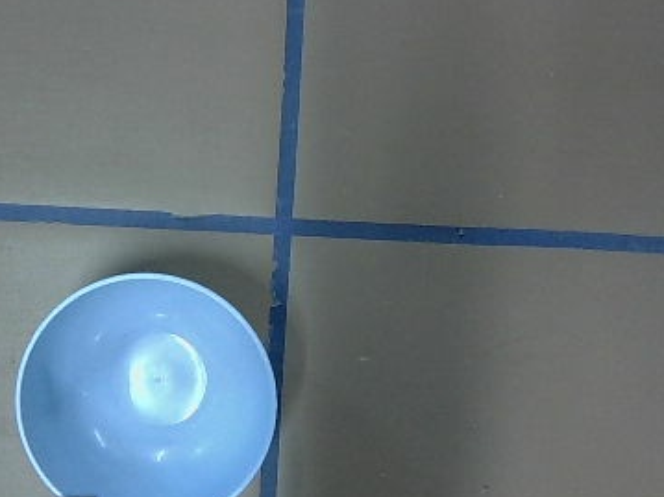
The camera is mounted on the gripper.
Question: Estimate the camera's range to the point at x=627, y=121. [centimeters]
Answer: 50.1 centimeters

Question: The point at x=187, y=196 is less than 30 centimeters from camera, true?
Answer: No

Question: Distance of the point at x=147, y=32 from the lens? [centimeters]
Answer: 48.1 centimeters

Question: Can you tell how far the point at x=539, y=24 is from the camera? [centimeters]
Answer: 49.4 centimeters

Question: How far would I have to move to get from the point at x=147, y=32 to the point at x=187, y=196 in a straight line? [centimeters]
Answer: 9.6 centimeters

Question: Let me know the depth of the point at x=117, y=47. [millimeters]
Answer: 480 millimeters

